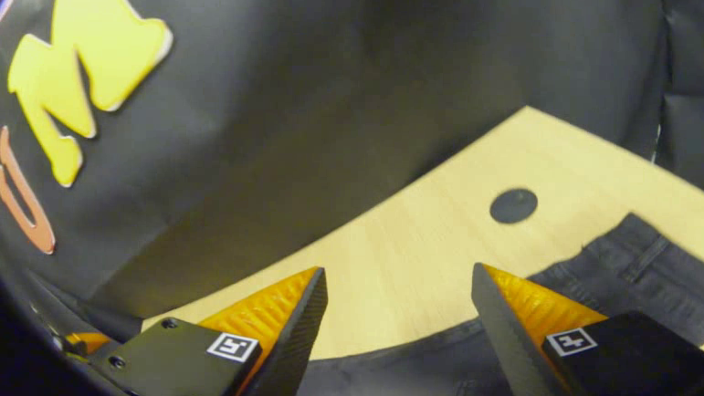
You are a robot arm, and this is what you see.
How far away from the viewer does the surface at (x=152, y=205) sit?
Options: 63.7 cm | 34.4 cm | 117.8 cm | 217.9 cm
34.4 cm
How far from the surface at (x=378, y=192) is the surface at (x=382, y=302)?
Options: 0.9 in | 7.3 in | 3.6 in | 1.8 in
7.3 in
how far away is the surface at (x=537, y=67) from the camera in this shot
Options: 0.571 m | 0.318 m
0.318 m
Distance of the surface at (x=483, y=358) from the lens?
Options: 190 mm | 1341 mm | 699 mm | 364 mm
190 mm
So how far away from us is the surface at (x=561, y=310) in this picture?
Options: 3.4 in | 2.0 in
3.4 in
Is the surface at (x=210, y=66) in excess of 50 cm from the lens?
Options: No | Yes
No
